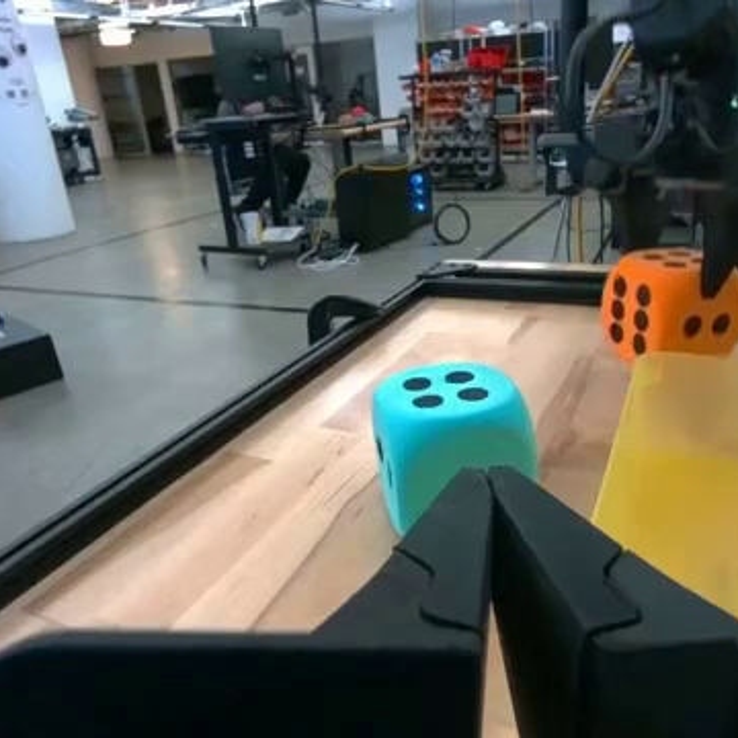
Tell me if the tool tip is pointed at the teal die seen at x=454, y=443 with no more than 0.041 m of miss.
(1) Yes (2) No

2

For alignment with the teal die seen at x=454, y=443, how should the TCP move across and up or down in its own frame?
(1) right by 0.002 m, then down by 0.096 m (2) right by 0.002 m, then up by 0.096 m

1

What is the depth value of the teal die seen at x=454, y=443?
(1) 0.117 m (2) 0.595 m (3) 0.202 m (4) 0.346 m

4

